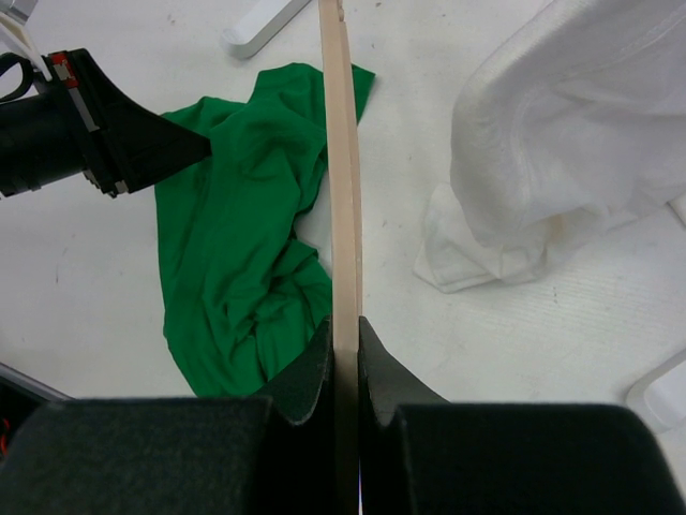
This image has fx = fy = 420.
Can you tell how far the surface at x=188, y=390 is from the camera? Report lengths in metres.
0.425
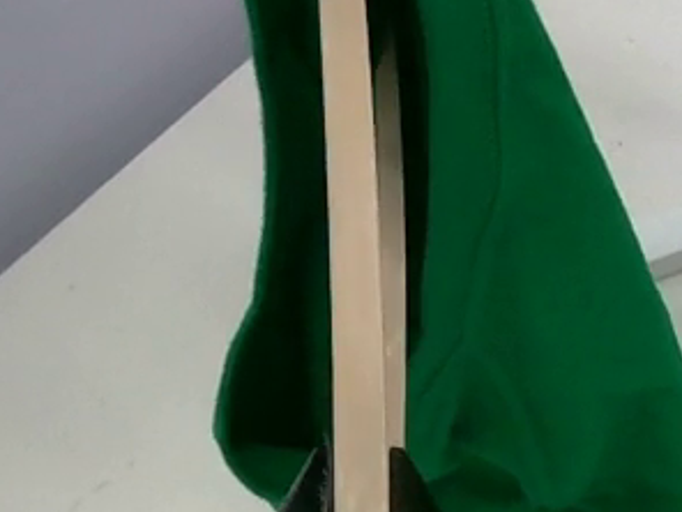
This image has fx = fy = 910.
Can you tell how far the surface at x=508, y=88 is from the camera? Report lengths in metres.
0.175
